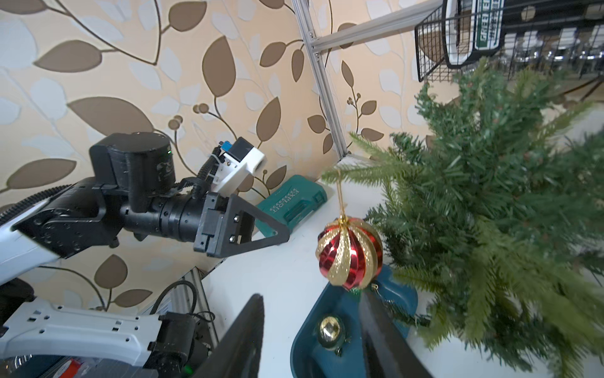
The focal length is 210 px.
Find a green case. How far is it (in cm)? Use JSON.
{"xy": [300, 194], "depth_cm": 75.7}
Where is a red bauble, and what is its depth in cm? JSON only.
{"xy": [349, 248], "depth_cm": 22.7}
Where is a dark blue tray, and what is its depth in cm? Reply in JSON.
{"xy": [313, 361], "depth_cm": 42.1}
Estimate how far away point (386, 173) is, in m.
0.210
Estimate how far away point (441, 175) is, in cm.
19.6
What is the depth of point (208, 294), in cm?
66.3
